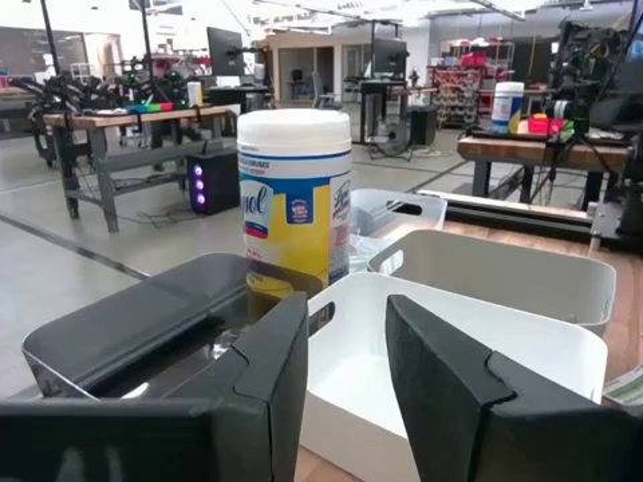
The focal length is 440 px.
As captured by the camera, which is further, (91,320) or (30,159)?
(30,159)

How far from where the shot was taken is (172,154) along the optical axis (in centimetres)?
332.3

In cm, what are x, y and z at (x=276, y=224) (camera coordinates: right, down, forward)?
(-4.0, -1.5, 38.5)

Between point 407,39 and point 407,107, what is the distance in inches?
32.42

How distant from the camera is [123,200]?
379.2 centimetres

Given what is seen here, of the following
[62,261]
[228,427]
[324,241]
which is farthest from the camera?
[62,261]

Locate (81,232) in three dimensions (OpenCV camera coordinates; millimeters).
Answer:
(-1742, -63, 3097)

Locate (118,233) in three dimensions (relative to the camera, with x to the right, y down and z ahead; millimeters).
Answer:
(-1455, -53, 3076)

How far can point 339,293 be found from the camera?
1.213ft

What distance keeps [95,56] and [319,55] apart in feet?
8.456

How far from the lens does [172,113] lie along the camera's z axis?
10.618ft

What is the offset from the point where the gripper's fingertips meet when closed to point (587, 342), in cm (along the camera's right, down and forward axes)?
(16.8, 4.7, 17.9)

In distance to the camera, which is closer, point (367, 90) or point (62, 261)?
point (62, 261)

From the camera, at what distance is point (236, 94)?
149.63 inches

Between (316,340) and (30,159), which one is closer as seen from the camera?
(316,340)

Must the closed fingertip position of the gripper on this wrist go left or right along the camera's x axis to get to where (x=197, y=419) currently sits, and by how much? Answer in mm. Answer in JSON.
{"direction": "left", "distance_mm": 18}

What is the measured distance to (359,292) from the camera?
38.3 cm

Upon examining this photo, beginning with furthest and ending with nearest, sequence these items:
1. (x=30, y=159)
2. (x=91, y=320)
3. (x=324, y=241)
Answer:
(x=30, y=159) → (x=324, y=241) → (x=91, y=320)

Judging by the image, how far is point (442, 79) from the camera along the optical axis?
5281 mm

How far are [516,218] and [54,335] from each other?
0.708 metres

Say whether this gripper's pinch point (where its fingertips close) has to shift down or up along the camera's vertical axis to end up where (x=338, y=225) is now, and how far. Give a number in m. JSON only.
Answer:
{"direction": "up", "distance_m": 0.034}

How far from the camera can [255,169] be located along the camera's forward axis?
37.3cm

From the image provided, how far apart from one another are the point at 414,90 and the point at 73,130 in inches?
150.69

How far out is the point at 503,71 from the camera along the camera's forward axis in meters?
4.864

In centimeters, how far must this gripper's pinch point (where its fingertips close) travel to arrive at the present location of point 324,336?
26.0

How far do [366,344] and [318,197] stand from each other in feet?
0.466

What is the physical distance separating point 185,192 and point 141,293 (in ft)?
12.488
